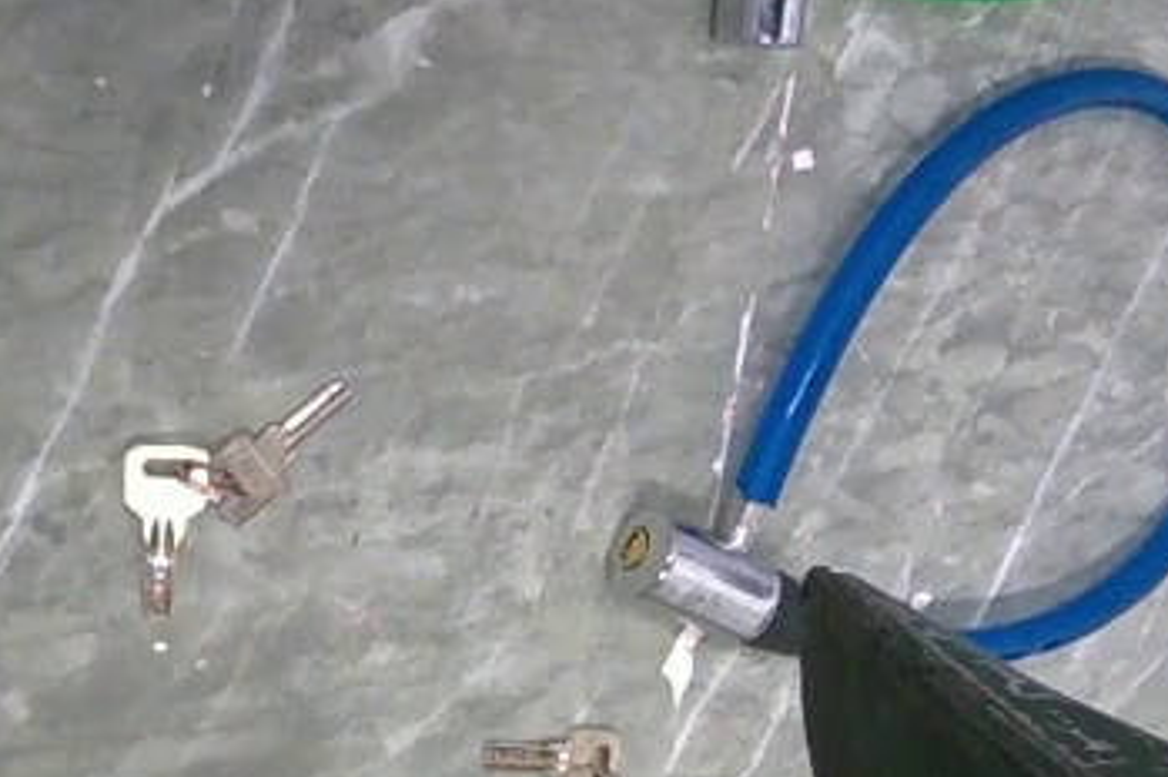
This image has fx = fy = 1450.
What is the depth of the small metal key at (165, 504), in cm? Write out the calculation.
Actual size ≈ 4.0 cm
Edge pixels: (165, 443), (165, 614)
Size in the image = 614 - 443 = 171 px
Distance from the camera = focal length × actual size / size in the image = 1450 × 4.0 / 171 = 33.9 cm
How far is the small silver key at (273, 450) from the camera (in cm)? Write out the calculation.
Actual size ≈ 4.0 cm
Edge pixels: (214, 497), (349, 392)
Size in the image = √((349 - 214)² + (497 - 392)²) = 171 px
Distance from the camera = focal length × actual size / size in the image = 1450 × 4.0 / 171 = 33.9 cm
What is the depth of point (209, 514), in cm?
33.3
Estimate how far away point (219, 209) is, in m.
0.32
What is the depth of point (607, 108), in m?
0.36
